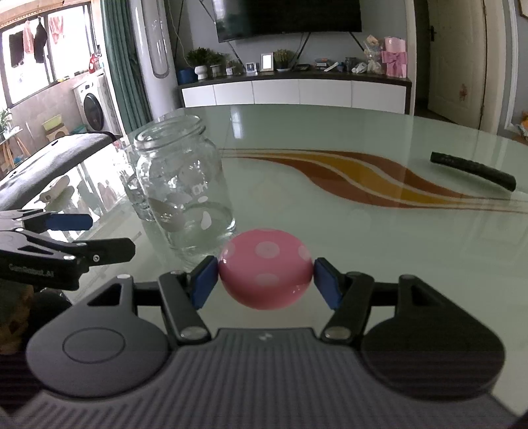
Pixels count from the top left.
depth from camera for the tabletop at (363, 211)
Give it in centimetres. 26.1
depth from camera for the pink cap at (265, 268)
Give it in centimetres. 11.4
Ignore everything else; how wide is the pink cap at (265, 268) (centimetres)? 4.8
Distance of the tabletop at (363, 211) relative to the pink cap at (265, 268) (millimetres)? 185
